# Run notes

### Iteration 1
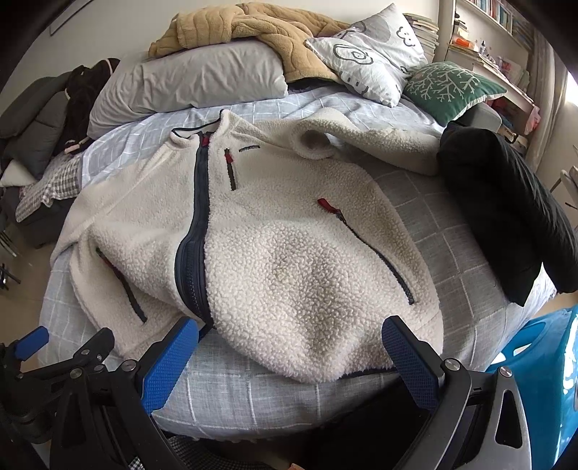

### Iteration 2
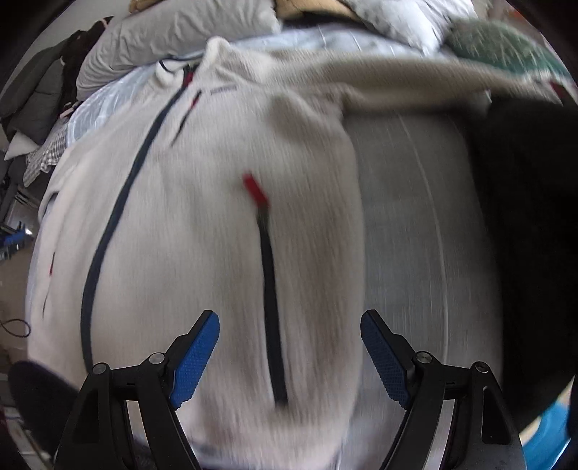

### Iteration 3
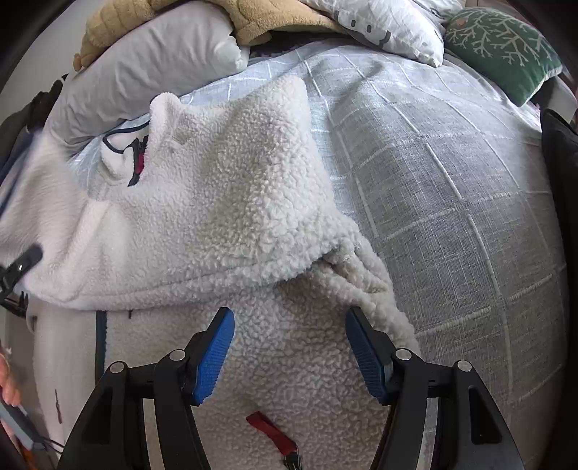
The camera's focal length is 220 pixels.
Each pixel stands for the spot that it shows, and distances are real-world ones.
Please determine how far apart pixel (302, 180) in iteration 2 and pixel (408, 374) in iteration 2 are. They're about 17.6 cm apart.
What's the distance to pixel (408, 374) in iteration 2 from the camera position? Roughly 6.3 cm from the viewpoint.
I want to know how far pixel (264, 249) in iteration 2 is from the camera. Roughly 17.9 cm from the viewpoint.
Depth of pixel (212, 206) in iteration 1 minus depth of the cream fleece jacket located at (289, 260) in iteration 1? It's 10.0 cm deeper.
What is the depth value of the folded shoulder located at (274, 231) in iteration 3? About 11.0 cm from the camera.
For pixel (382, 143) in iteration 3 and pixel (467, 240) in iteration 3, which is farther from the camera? It's pixel (382, 143) in iteration 3.
